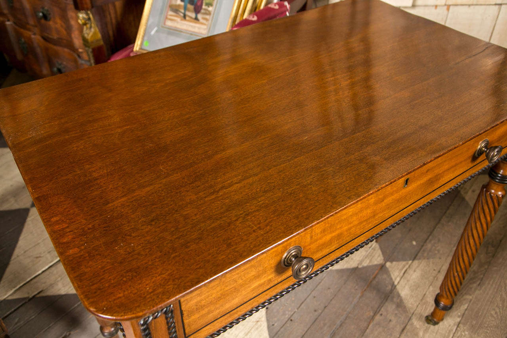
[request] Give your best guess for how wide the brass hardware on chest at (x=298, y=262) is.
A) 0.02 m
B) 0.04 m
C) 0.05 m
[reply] B
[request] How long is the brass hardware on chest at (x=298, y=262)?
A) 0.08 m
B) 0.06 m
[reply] B
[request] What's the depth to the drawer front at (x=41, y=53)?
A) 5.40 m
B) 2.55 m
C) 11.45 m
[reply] B
